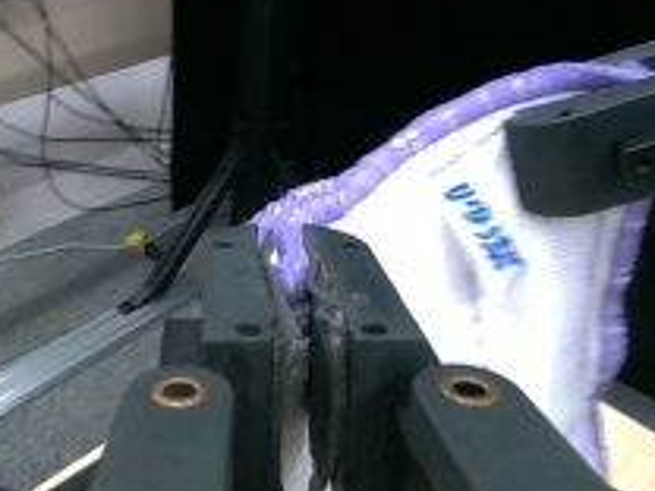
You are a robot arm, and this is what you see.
Input: Is the separation between point x=618, y=464 and the camera under 100 cm?
Output: Yep
Input: Point x=259, y=325 to point x=618, y=464, how far? A rough figure will do. Tell me briefly.
Output: The 3D distance between point x=259, y=325 and point x=618, y=464 comes to 49 cm.
Input: Measure how far point x=14, y=426 and point x=634, y=108 are from each other. A rough figure will do. Tell me briefly.
Output: As the crow flies, point x=14, y=426 to point x=634, y=108 is 126 cm.
Input: Measure point x=455, y=48 to point x=360, y=404, straight line. A rough figure will do. Tell me briefly.
Output: Measured in 3D, the distance from point x=455, y=48 to point x=360, y=404 is 113 cm.
Input: Could you figure out which of point x=634, y=108 and point x=26, y=48 is farther away? Tell me briefly.
Output: Of point x=634, y=108 and point x=26, y=48, the one with the larger depth is point x=26, y=48.
Input: Depth reading at point x=455, y=48? A rough figure will do. Tell me briefly.
Output: Point x=455, y=48 has a depth from the camera of 114 cm.
Input: Could you estimate how far point x=360, y=404 is from the camera? A rough figure will do. Tell me briefly.
Output: From the lens, point x=360, y=404 is about 8 cm away.
